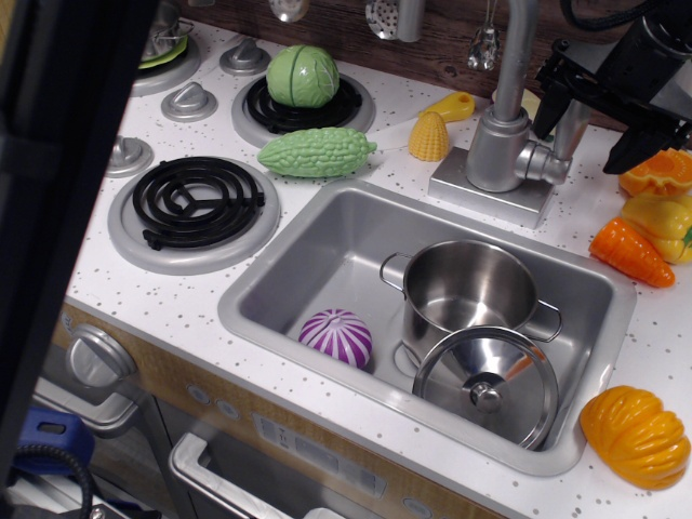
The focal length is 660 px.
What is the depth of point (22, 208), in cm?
13.7
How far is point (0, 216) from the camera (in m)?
0.135
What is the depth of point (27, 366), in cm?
16.2
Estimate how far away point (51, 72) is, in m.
0.125
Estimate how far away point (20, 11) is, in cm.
12.7
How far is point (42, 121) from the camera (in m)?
0.129
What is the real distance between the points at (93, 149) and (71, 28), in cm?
2.6
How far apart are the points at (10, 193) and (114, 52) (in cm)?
3.5
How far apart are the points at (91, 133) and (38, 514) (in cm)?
18.9
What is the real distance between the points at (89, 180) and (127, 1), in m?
0.039
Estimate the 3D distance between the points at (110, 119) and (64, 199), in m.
0.020
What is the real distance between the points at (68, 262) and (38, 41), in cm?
5.1
